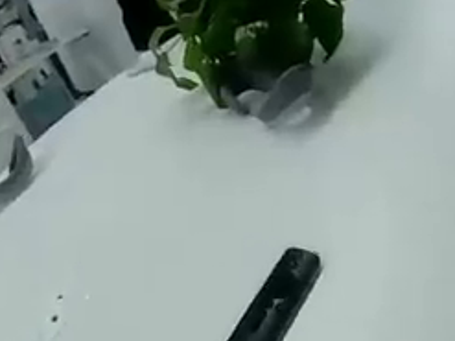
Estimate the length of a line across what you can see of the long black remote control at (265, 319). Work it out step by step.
True span ≈ 4.2 cm
Edges: (247, 307), (286, 333)
Span in pixels = √((286 − 247)² + (333 − 307)²) = 47 px
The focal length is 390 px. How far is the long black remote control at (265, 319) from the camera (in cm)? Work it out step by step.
Distance from the camera = focal length × true span / span in pixels = 390 × 4.2 / 47 = 34.9 cm
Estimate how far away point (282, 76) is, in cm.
50.3
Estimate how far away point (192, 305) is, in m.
0.38
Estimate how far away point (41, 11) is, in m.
2.55
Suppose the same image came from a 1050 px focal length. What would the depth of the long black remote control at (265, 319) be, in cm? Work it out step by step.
Distance from the camera = focal length × true span / span in pixels = 1050 × 4.2 / 47 = 93.8 cm
